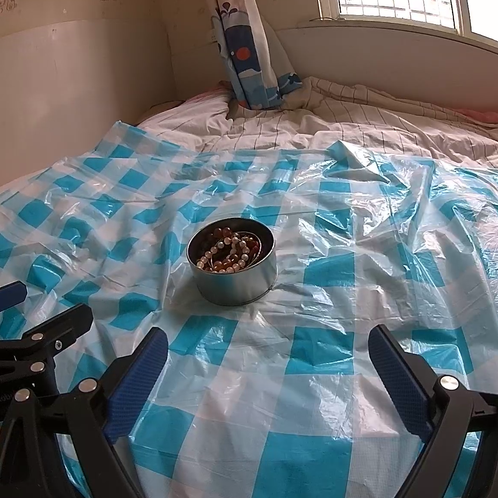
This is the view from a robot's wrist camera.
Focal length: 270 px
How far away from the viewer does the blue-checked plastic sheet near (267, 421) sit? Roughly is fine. Depth: 161 millimeters.
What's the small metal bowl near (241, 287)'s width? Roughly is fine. Maybe 91 millimeters.
